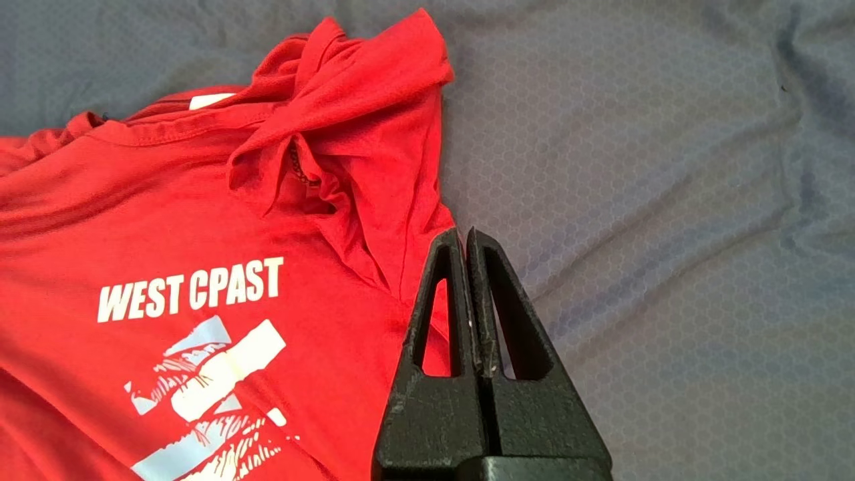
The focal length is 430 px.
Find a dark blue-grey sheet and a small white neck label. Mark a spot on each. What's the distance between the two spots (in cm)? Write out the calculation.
Dark blue-grey sheet: at (667, 201), depth ≈ 24.4 cm
Small white neck label: at (210, 100), depth ≈ 28.5 cm
Difference in the image plane ≈ 29.1 cm
Depth difference = 28.5 - 24.4 = 4.1 cm
Straight-line distance = √(difference in the image plane² + depth difference²) = √(29.1² + 4.1²) = 29.4 cm
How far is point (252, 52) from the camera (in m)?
0.300
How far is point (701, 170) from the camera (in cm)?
24.4
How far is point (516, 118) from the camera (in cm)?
26.5
